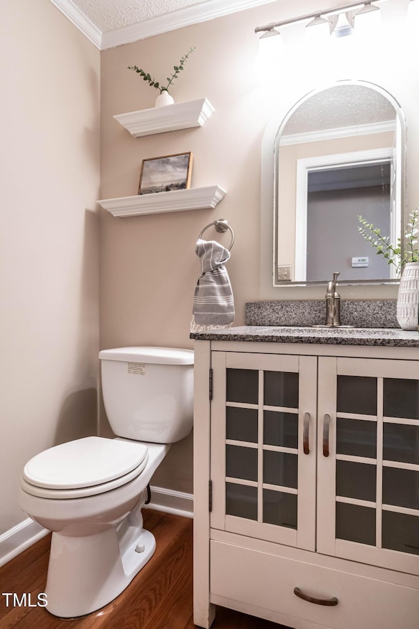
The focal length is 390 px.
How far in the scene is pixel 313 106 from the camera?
1.56 metres

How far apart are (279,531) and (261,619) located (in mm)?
386

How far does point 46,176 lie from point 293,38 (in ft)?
3.93

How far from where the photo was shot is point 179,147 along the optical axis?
1.82 meters

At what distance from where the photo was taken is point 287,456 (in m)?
1.08

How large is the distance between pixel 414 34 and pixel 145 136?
1.19 metres

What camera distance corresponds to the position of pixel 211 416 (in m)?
1.16

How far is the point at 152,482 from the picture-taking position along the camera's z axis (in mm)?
1891

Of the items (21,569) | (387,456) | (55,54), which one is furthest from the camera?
(55,54)

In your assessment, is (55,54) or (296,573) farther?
(55,54)

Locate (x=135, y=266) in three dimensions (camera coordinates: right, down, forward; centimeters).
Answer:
(-37, -24, 192)

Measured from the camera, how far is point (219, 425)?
3.78 ft

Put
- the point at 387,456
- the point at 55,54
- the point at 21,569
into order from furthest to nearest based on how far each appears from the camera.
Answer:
the point at 55,54 > the point at 21,569 > the point at 387,456

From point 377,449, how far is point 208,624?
2.49 ft

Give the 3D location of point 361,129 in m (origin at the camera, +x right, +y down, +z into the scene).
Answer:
(0.59, -0.72, 1.49)

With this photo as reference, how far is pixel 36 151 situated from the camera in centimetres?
162

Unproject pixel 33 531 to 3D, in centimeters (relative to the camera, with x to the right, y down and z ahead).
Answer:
(-73, 90, 160)

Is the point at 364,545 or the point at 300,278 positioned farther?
the point at 300,278

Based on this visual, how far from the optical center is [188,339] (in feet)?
5.91

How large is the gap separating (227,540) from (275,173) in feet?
4.49

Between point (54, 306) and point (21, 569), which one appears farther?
point (54, 306)

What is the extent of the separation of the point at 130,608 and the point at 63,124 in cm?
194

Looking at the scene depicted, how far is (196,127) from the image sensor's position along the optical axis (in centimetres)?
178
